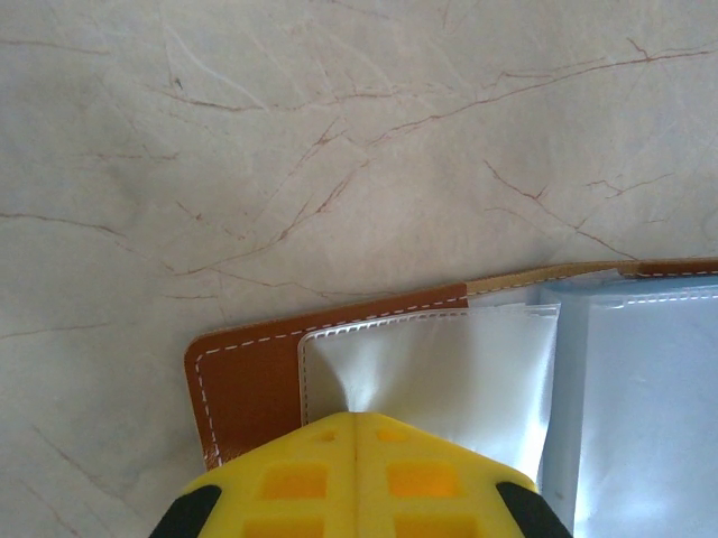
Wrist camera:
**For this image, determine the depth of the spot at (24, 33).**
The depth is 6.2 centimetres.

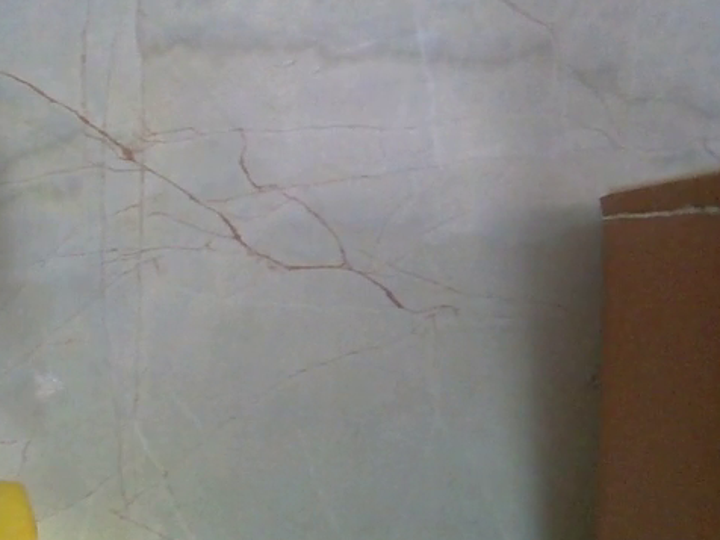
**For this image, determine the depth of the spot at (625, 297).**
The depth is 9.0 centimetres.

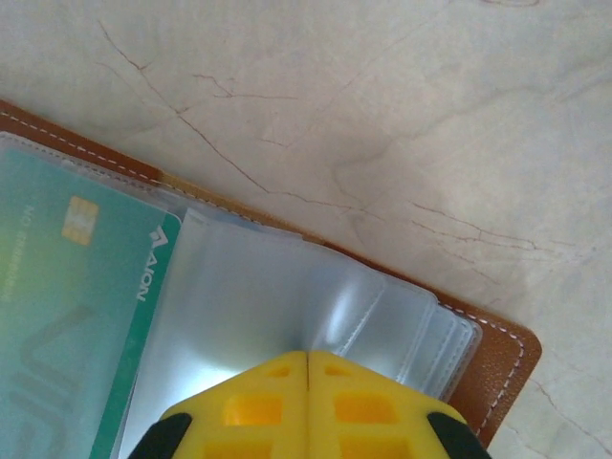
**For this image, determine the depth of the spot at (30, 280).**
The depth is 10.1 centimetres.

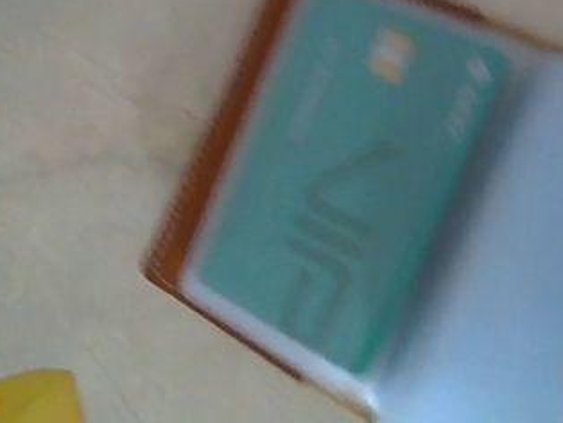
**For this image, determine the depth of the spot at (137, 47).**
The depth is 21.7 centimetres.

